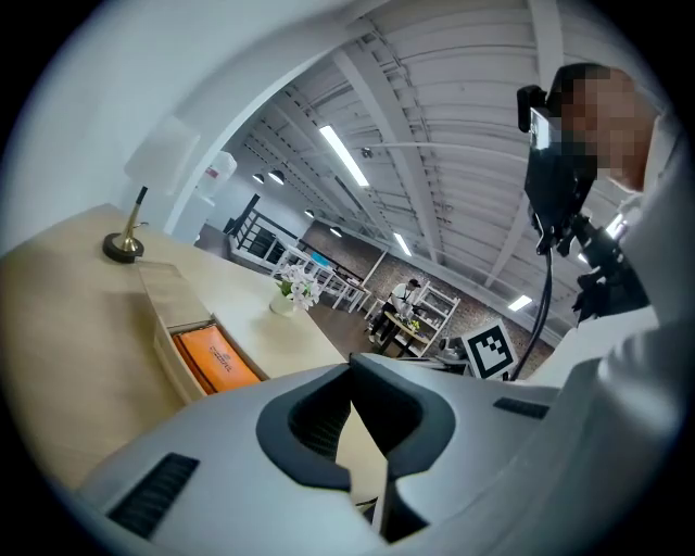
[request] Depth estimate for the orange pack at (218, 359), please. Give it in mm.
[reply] 203 millimetres.
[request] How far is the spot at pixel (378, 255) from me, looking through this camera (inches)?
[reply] 191.3 inches.
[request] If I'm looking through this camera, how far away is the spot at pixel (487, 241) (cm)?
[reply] 257.9 centimetres.
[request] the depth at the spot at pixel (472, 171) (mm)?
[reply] 1610 millimetres.
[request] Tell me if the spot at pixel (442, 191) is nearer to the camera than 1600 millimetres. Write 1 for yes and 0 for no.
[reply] 0
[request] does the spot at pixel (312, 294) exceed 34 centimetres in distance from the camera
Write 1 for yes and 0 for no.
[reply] 1
